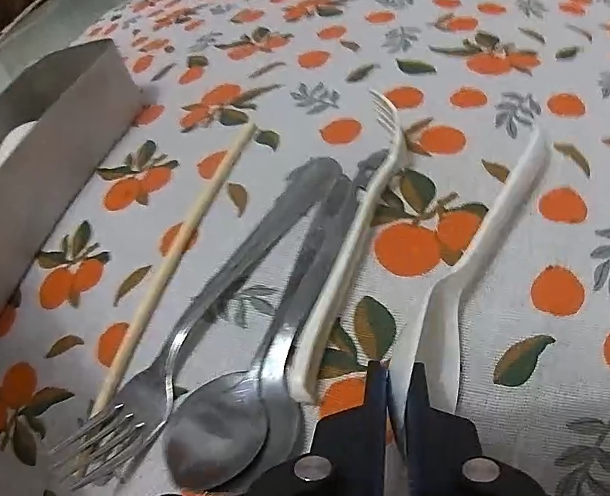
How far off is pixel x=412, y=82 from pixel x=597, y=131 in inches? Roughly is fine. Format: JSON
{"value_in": 4}
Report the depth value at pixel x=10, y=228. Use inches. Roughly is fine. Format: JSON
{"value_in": 9}
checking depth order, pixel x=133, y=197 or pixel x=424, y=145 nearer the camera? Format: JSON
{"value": "pixel x=424, y=145"}
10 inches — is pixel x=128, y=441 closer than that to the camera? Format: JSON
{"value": true}
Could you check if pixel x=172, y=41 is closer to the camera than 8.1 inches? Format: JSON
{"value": false}
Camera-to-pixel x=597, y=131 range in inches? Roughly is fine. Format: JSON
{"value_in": 7}
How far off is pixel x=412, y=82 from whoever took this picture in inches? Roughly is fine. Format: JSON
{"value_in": 10}
